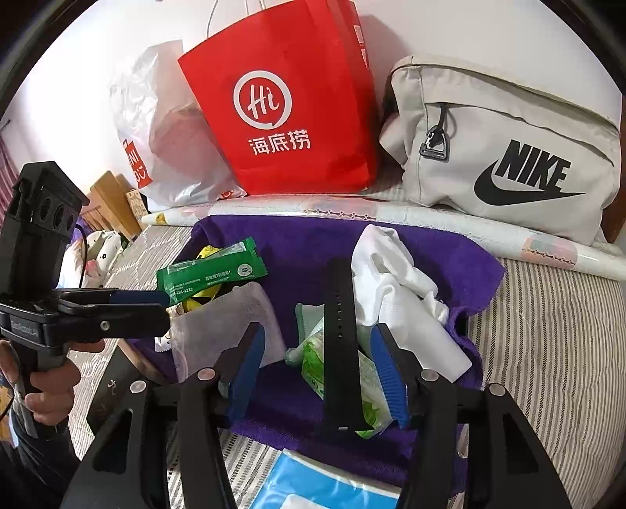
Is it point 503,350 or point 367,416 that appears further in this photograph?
point 503,350

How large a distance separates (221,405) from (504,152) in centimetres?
28.2

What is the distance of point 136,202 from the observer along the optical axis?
2.257 feet

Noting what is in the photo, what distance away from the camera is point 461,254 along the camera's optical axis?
0.618 feet

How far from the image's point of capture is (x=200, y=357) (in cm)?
18.7

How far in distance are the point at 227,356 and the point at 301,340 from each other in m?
0.122

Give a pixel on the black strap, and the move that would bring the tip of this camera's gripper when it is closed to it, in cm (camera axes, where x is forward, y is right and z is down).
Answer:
(339, 345), offset (1.3, 1.2, 1.2)

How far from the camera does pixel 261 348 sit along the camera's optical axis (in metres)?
0.109

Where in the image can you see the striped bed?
(548, 352)

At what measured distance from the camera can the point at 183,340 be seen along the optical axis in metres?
0.195

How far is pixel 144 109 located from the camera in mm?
245

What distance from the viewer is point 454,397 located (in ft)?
0.200

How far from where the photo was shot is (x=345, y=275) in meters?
0.183

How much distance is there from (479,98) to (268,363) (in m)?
0.323

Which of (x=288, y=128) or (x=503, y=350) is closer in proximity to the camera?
(x=503, y=350)

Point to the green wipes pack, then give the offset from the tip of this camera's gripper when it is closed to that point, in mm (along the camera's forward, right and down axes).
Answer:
(367,396), offset (-9, 27, 37)

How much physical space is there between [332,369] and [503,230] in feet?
0.698

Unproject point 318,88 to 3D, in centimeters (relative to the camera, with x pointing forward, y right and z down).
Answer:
(21.3, 0.1, -19.7)

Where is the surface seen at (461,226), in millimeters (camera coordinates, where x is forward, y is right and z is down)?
(204, 140, -39)

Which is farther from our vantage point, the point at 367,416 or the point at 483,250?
the point at 483,250
